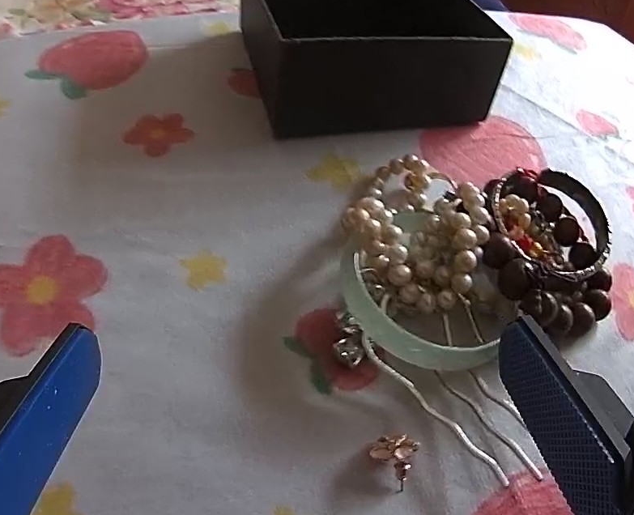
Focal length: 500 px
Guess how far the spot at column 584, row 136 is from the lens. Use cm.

28.2

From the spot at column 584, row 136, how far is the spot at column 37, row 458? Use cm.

32.3

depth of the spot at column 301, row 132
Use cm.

24.4

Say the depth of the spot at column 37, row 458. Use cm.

7.7

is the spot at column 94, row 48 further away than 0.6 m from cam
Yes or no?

No.

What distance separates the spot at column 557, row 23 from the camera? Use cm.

39.8

